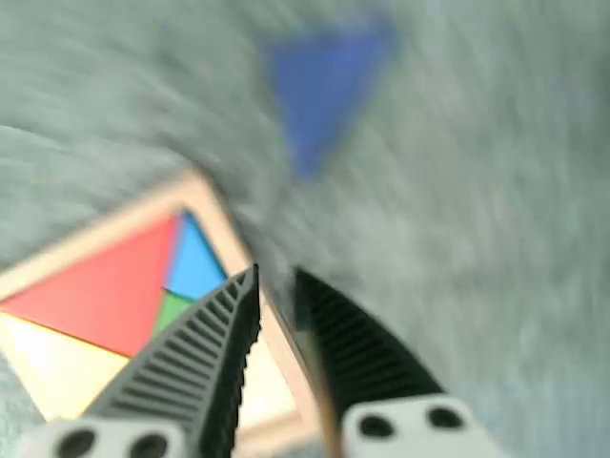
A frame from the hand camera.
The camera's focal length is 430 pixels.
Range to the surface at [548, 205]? 6.7in
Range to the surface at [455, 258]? 7.0in
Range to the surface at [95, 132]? 7.0in
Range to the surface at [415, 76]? 6.4in
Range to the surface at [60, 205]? 7.4in
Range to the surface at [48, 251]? 7.3in
